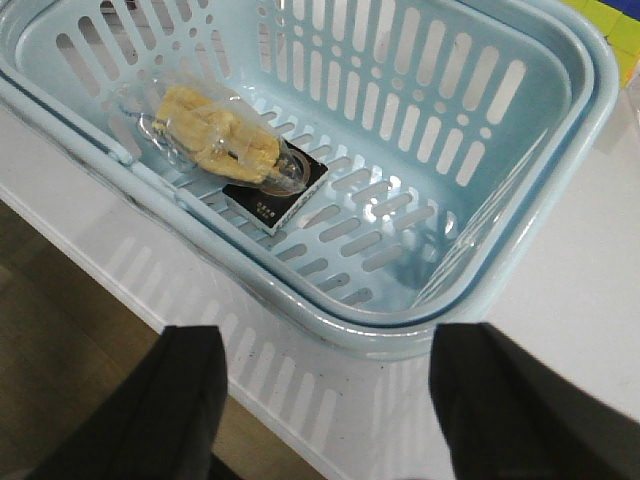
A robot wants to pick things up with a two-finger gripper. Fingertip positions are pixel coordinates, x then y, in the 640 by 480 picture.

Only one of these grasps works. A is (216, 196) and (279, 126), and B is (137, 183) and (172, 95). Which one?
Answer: A

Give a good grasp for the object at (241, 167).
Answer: [[201, 188], [264, 119]]

